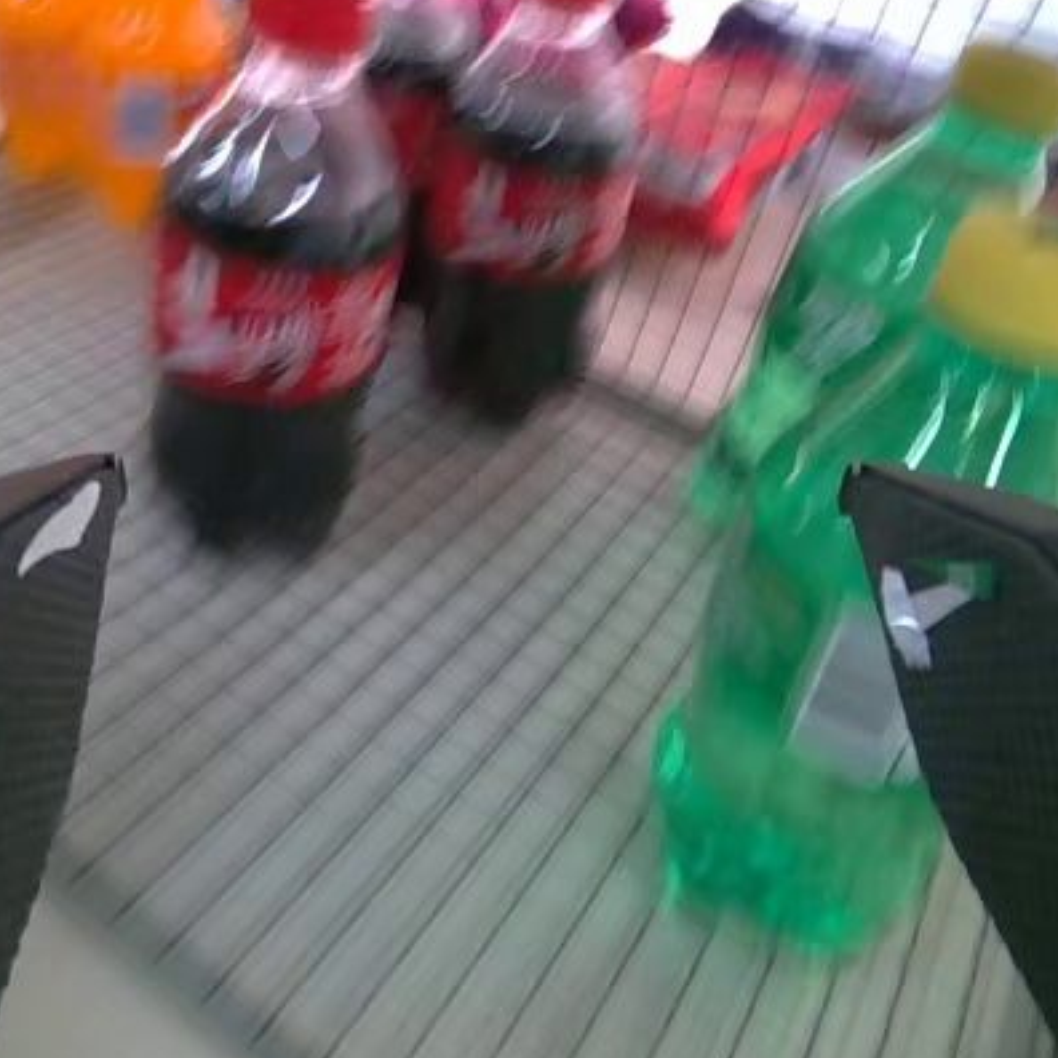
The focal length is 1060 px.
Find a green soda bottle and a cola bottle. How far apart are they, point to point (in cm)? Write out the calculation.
Green soda bottle: at (853, 284), depth ≈ 27.7 cm
Cola bottle: at (533, 169), depth ≈ 31.2 cm
Difference across the image ≈ 8.9 cm
Depth difference = 31.2 - 27.7 = 3.5 cm
Total distance = sqrt(difference across the image^2 + depth difference^2) = sqrt(8.9^2 + 3.5^2) = 9.6 cm
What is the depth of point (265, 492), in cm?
28.9
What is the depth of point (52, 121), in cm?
44.3
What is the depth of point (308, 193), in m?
0.246
